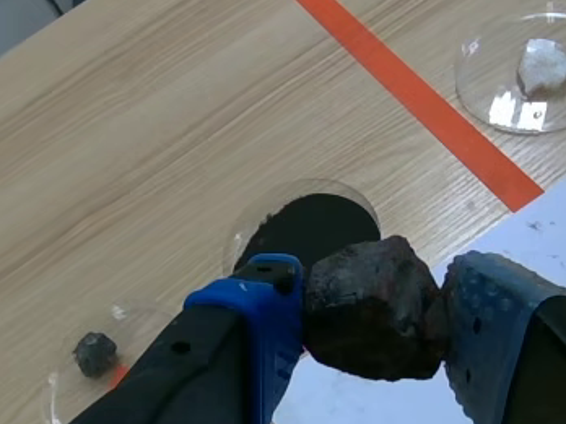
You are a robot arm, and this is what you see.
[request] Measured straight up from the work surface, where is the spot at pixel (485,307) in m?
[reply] 0.173 m
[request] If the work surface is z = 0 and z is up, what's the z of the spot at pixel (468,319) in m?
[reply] 0.166 m
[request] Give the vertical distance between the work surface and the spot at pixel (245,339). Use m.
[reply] 0.188 m
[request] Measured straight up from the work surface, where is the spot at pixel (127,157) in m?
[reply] 0.000 m
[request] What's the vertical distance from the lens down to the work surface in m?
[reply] 0.290 m
